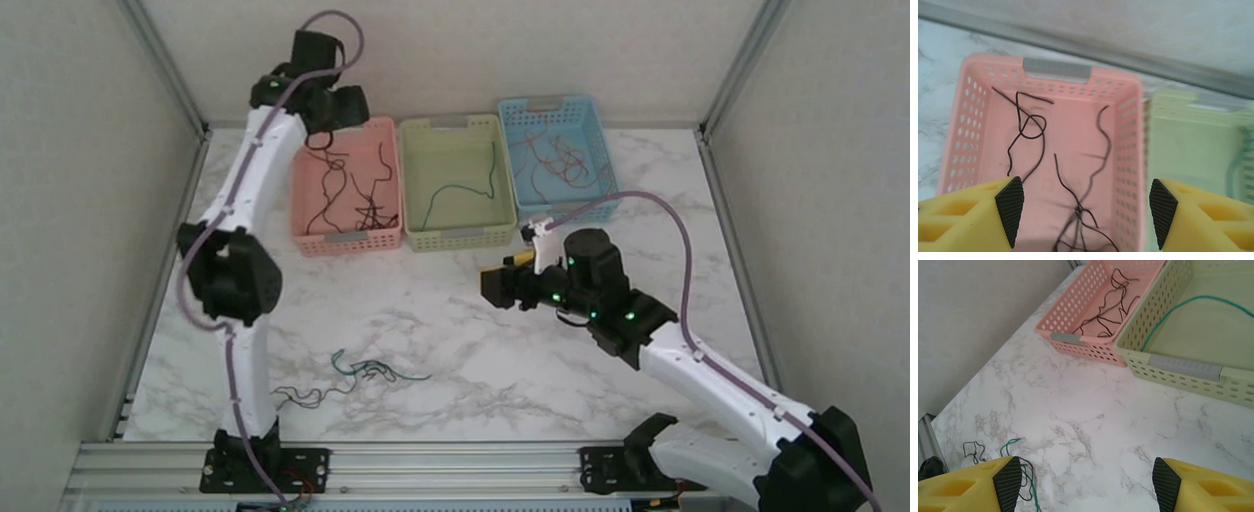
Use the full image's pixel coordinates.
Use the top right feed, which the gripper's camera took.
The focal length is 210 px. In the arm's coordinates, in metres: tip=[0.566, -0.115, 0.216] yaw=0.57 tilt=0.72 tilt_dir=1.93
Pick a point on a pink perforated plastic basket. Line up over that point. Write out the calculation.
Pink perforated plastic basket: at (966, 121)
Going straight down, the gripper lands at: (1062, 172)
Gap right in the picture ≈ -0.113 m
Gap up in the picture ≈ 0.058 m
Picture right, in the arm's axes = (cos(yaw), sin(yaw)) = (cos(0.57), sin(0.57)) = (0.842, 0.540)
Picture up, in the arm's axes = (-sin(yaw), cos(yaw)) = (-0.540, 0.842)
Move = gap right * picture right + gap up * picture up = -0.113 * (0.842, 0.540) + 0.058 * (-0.540, 0.842) = (-0.126, -0.012) m
New position = tip + move = (0.566, -0.115) + (-0.126, -0.012) = (0.440, -0.127) m
Length of the move = sqrt((-0.126)^2 + (-0.012)^2) = 0.127 m
Lined up to begin with (within 0.02 m)? 0.127 >= 0.02, so no
